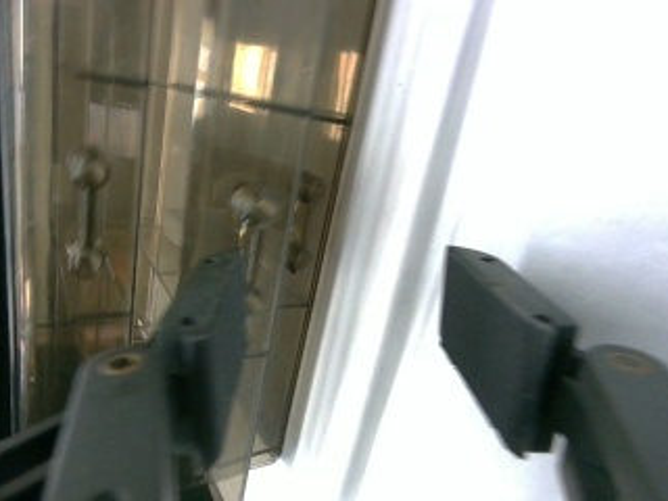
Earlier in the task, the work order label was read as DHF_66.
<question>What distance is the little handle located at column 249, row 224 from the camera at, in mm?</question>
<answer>The little handle located at column 249, row 224 sits about 148 mm away.</answer>
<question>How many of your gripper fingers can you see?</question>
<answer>Two</answer>
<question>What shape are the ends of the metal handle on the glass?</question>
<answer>Round, like knobs</answer>
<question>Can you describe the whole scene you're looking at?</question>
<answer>I see a clear glass panel with metal handles on the left, with brownish tiles visible behind it. A white frame or trim runs up the middle beside a plain white surface on the right. Two dark gripper fingers reach in from the bottom of the view.</answer>
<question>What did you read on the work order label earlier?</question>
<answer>DHF_66</answer>
